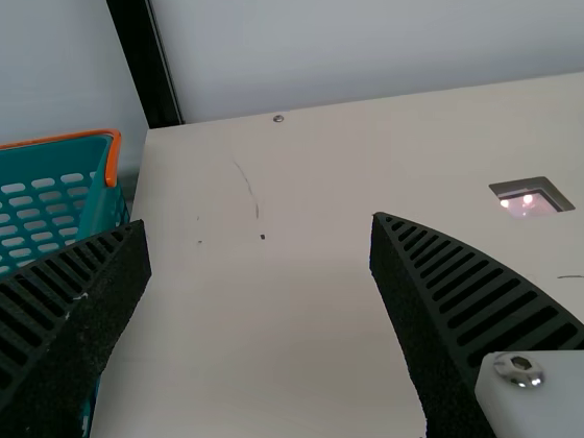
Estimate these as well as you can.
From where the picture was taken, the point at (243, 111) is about 57.8 centimetres away.
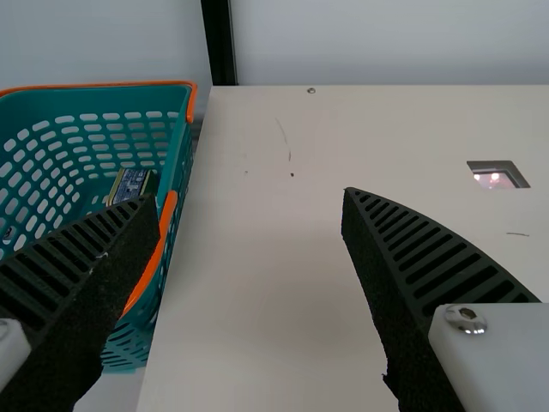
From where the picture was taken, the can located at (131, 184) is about 51.7 centimetres away.
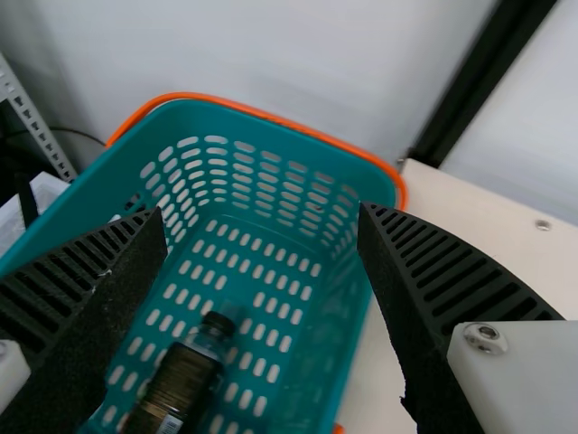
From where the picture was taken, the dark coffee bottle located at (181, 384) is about 34.4 centimetres away.
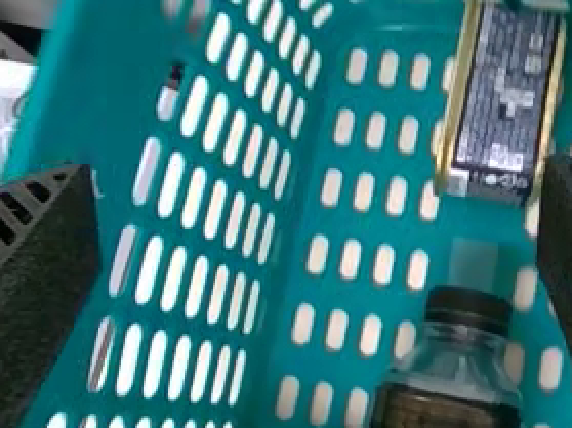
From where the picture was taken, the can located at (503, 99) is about 37.4 centimetres away.
